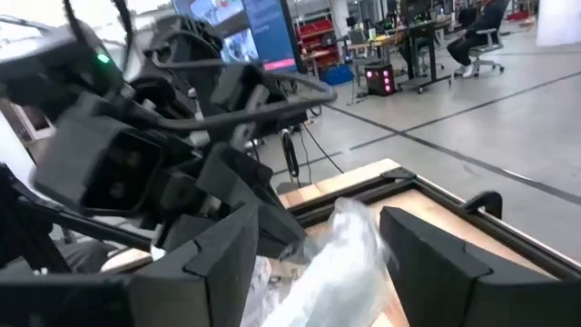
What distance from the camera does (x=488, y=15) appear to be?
3.74m

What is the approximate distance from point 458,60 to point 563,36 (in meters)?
2.03

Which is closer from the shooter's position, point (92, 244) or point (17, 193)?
point (17, 193)

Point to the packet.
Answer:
(331, 259)

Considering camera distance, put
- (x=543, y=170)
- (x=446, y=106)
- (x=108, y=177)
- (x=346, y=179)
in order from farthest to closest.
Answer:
(x=446, y=106) > (x=543, y=170) > (x=346, y=179) > (x=108, y=177)

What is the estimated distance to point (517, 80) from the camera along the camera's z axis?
12.794ft

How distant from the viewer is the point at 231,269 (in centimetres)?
7.5

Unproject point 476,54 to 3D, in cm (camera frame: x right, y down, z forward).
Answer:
(271.3, -160.7, 426.7)

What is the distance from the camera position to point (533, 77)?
152.43 inches

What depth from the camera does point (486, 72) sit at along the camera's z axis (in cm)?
465.4

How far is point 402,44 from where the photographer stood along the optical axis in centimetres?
460.6

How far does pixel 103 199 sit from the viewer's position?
0.15 metres

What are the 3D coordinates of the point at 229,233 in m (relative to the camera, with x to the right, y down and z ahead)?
(-0.016, 0.019, 0.079)

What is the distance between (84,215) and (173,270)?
11.4 centimetres

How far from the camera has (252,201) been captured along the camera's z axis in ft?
0.55

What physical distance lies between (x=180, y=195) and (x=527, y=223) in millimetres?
2061

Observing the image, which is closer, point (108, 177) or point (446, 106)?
point (108, 177)

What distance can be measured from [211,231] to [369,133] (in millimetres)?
3553
